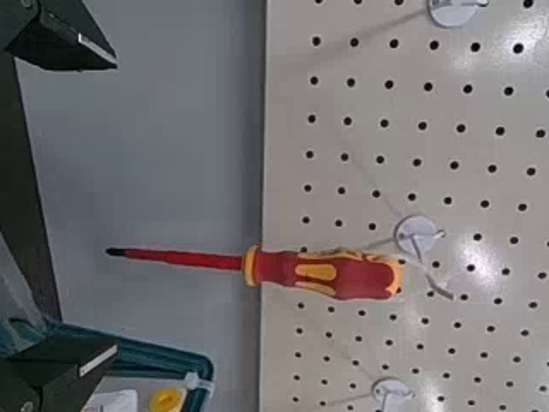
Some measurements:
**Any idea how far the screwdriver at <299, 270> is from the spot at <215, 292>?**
approximately 19.8 centimetres

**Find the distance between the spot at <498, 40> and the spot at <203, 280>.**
approximately 34.4 centimetres

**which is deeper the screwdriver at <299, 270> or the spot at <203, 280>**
the spot at <203, 280>

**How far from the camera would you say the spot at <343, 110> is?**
approximately 29.4 centimetres

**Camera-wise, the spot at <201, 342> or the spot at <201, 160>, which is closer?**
the spot at <201, 160>

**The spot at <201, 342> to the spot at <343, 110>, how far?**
approximately 30.7 centimetres

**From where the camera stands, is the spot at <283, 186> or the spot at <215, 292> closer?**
the spot at <283, 186>

